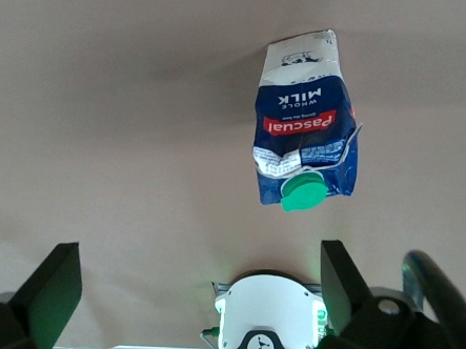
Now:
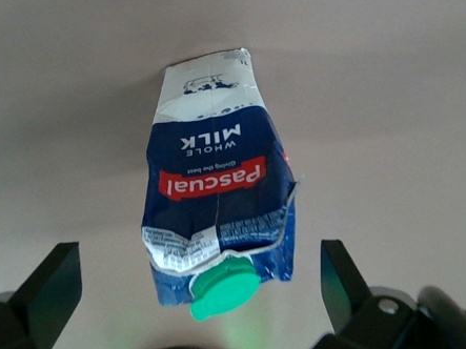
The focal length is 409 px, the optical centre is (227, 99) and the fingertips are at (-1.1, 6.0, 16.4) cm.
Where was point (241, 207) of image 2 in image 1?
[316, 140]
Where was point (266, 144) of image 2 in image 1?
[338, 102]
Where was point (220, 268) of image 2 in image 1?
[301, 178]
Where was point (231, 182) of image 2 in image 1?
[312, 126]
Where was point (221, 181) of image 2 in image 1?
[305, 125]
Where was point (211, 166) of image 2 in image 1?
[299, 115]
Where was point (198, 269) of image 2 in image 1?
[286, 175]
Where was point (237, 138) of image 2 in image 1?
[318, 97]
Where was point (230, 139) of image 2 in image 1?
[313, 98]
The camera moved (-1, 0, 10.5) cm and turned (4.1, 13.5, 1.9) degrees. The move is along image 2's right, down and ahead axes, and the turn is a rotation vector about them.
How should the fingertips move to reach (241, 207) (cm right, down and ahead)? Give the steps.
In image 1: (316, 140)
Lens distortion: small
Corrected for the turn = (316, 140) rotated by (-4.1, -13.5, -1.9) degrees = (220, 167)
Parallax in y = 167 - 207 = -40 px
Pixels from centre = 167 - 99 = 68 px
Depth = (focal length * move down - pixels from centre * move ahead) / parallax = (409 * 0 - 68 * 10.5) / (-40) = (0 - 714) / (-40) = -714 / (-40) = 17.9 cm
Right of the camera = (x - centre x) * depth / focal length = (241 - 227) * 17.9 / 409 = 0.6 cm
Down from the camera = (y - centre y) * depth / focal length = (207 - 99) * 17.9 / 409 = 4.7 cm
From the fingertips = (right, down, depth) - fingertips = (0.6, 4.7, 17.9) - (-1.1, 6.0, 16.4) = (1.7, -1.3, 1.5) cm
Would the fingertips close on that exact spot? no
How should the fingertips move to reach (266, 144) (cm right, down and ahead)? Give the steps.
In image 1: (338, 102)
Lens distortion: small
Corrected for the turn = (338, 102) rotated by (-4.1, -13.5, -1.9) degrees = (240, 129)
Parallax in x = 240 - 266 = -26 px
Pixels from centre = 240 - 227 = 13 px
Depth = (focal length * move right - pixels from centre * move ahead) / parallax = (409 * (-1) - 13 * 10.5) / (-26) = (-409 - 136.5) / (-26) = -545.5 / (-26) = 21.0 cm
Right of the camera = (x - centre x) * depth / focal length = (266 - 227) * 21.0 / 409 = 2.0 cm
Down from the camera = (y - centre y) * depth / focal length = (144 - 99) * 21.0 / 409 = 2.3 cm
From the fingertips = (right, down, depth) - fingertips = (2.0, 2.3, 21.0) - (-1.1, 6.0, 16.4) = (3.1, -3.7, 4.6) cm
Would the fingertips close on that exact spot? no
